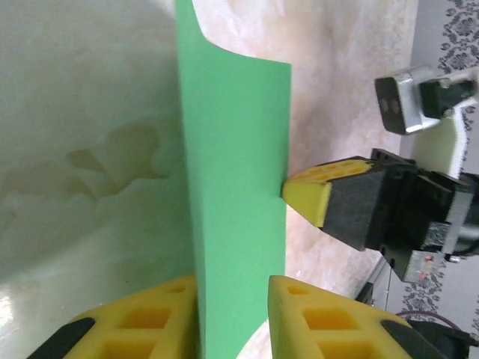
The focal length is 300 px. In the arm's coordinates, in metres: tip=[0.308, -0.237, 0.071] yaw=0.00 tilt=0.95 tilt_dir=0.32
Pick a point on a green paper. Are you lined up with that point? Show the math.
Green paper: at (235, 95)
Going straight down, the gripper lands at: (130, 244)
Offset right in the picture ≈ 0.067 m
Offset up in the picture ≈ 0.067 m
Picture right, in the arm's axes = (cos(yaw), sin(yaw)) = (cos(0.00), sin(0.00)) = (1.000, 0.000)
Picture up, in the arm's axes = (-sin(yaw), cos(yaw)) = (0.000, 1.000)
Move = offset right × picture right + offset up × picture up = 0.067 × (1.000, 0.000) + 0.067 × (0.000, 1.000) = (0.067, 0.067) m
Target = tip + move = (0.308, -0.237) + (0.067, 0.067) = (0.375, -0.170) m
Distance to move = √(0.067² + 0.067²) = 0.095 m
Lined up (within 0.02 m)? 0.095 ≥ 0.02, so no
